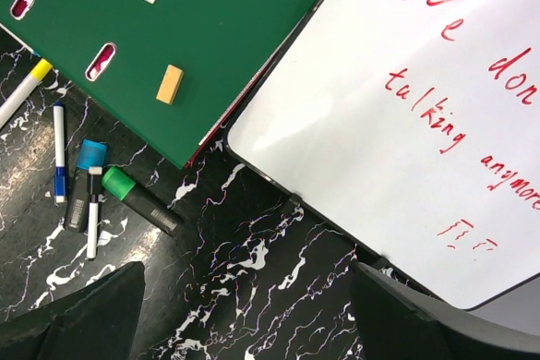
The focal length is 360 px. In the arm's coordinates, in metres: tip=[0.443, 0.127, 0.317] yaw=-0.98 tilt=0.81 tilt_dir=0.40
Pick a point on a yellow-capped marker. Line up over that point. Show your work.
Yellow-capped marker: pixel (19, 97)
Going straight down, the gripper lands at: (199, 217)
Offset right in the image ~ -0.193 m
Offset up in the image ~ 0.137 m
Image right, in the arm's axes = (cos(yaw), sin(yaw)) = (cos(-0.98), sin(-0.98)) = (0.557, -0.830)
Image up, in the arm's axes = (-sin(yaw), cos(yaw)) = (0.830, 0.557)
Move = offset right * image right + offset up * image up = -0.193 * (0.557, -0.830) + 0.137 * (0.830, 0.557) = (0.006, 0.236) m
Target = tip + move = (0.443, 0.127) + (0.006, 0.236) = (0.449, 0.363) m
Distance to move = sqrt(0.006**2 + 0.236**2) = 0.236 m
Lined up before moving (within 0.02 m)? 0.236 >= 0.02, so no
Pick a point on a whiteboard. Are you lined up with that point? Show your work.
Whiteboard: pixel (442, 202)
Going straight down, the gripper lands at: (199, 217)
Offset right in the image ~ 0.269 m
Offset up in the image ~ 0.018 m
Image right, in the arm's axes = (cos(yaw), sin(yaw)) = (cos(-0.98), sin(-0.98)) = (0.557, -0.830)
Image up, in the arm's axes = (-sin(yaw), cos(yaw)) = (0.830, 0.557)
Move = offset right * image right + offset up * image up = 0.269 * (0.557, -0.830) + 0.018 * (0.830, 0.557) = (0.165, -0.213) m
Target = tip + move = (0.443, 0.127) + (0.165, -0.213) = (0.608, -0.086) m
Distance to move = sqrt(0.165**2 + (-0.213)**2) = 0.269 m
Lined up (within 0.02 m)? 0.269 >= 0.02, so no
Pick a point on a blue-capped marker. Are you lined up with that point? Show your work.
Blue-capped marker: pixel (58, 110)
Going straight down, the gripper lands at: (199, 217)
Offset right in the image ~ -0.153 m
Offset up in the image ~ 0.123 m
Image right, in the arm's axes = (cos(yaw), sin(yaw)) = (cos(-0.98), sin(-0.98)) = (0.557, -0.830)
Image up, in the arm's axes = (-sin(yaw), cos(yaw)) = (0.830, 0.557)
Move = offset right * image right + offset up * image up = -0.153 * (0.557, -0.830) + 0.123 * (0.830, 0.557) = (0.017, 0.196) m
Target = tip + move = (0.443, 0.127) + (0.017, 0.196) = (0.460, 0.323) m
Distance to move = sqrt(0.017**2 + 0.196**2) = 0.197 m
Lined up (within 0.02 m)? 0.197 >= 0.02, so no
